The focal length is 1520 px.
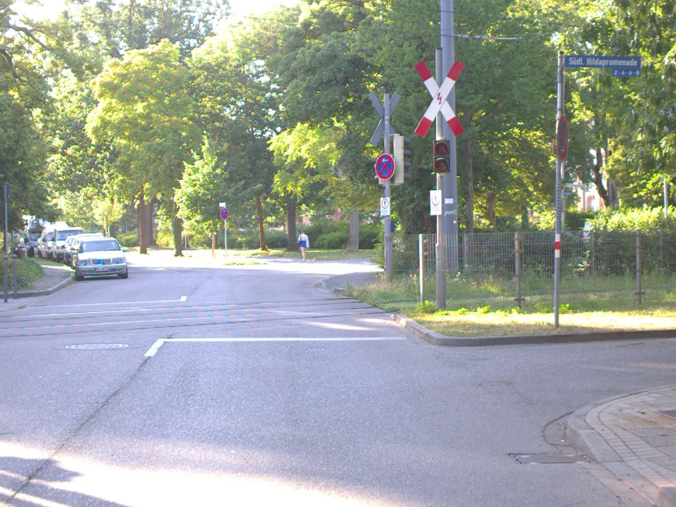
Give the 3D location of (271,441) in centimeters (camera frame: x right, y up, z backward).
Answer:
(-49, -140, -1134)

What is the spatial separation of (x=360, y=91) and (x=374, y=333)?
22.2m

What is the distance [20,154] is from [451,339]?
37.6 metres

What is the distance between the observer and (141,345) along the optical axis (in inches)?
774

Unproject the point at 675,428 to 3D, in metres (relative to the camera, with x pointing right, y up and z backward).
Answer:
(2.46, -1.27, -11.03)

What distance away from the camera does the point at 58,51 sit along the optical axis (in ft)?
156

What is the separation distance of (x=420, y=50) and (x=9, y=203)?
21920mm

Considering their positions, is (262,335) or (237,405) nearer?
(237,405)

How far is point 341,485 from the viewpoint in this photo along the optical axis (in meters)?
9.24

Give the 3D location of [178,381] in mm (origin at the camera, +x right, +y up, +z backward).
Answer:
(-1616, -1284, -15361)

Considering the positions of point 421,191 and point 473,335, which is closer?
point 473,335

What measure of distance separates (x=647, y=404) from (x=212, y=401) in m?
3.90

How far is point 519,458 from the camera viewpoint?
10.4 metres

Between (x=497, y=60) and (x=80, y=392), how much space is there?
85.7 ft

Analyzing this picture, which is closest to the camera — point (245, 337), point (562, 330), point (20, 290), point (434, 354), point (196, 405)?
point (196, 405)

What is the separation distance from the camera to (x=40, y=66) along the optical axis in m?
47.8

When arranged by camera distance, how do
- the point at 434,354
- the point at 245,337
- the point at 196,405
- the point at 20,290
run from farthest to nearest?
the point at 20,290, the point at 245,337, the point at 434,354, the point at 196,405

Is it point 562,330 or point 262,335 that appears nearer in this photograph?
point 562,330

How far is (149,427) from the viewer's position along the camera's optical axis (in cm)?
1214

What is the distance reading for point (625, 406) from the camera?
1255cm

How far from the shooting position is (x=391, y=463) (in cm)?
1022

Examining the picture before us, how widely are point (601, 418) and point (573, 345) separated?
22.7 ft

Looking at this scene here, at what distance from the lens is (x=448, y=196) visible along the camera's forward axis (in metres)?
41.3
